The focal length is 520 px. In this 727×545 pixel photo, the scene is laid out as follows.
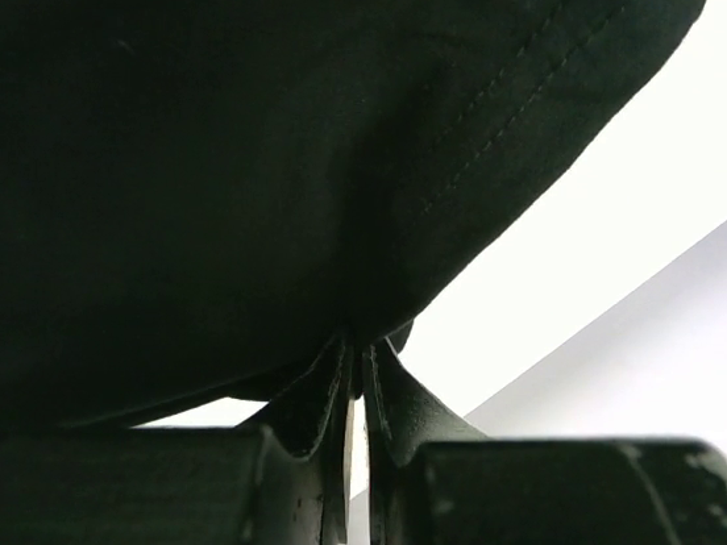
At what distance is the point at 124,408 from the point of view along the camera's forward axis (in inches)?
4.92

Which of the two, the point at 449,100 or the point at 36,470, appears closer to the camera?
the point at 36,470

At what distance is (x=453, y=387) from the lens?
0.290 metres

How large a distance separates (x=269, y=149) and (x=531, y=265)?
14.9 cm

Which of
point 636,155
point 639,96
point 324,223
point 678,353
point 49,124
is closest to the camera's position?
point 49,124

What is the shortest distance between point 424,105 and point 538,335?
218mm

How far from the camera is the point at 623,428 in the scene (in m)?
0.338

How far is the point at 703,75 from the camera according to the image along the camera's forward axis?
170 millimetres

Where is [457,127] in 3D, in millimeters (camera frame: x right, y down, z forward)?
(18, -29, 100)

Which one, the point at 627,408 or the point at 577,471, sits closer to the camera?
the point at 577,471

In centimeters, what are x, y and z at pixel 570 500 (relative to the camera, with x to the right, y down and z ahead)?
(1.2, 1.4, 3.1)

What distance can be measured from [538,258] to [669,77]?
0.082m

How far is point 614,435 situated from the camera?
339 mm

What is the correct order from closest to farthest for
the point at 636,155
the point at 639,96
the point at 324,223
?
1. the point at 324,223
2. the point at 639,96
3. the point at 636,155

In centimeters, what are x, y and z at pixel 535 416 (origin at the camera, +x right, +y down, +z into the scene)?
(12.2, 10.3, 36.8)

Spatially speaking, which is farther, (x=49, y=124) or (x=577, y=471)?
(x=49, y=124)

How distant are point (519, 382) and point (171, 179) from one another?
0.335 m

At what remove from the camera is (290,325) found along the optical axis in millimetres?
123

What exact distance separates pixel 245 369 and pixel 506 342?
0.183m

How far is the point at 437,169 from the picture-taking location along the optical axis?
10.3 centimetres

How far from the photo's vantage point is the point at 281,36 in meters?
0.088

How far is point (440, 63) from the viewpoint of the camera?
98 millimetres

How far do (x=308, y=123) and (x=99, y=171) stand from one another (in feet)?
0.131
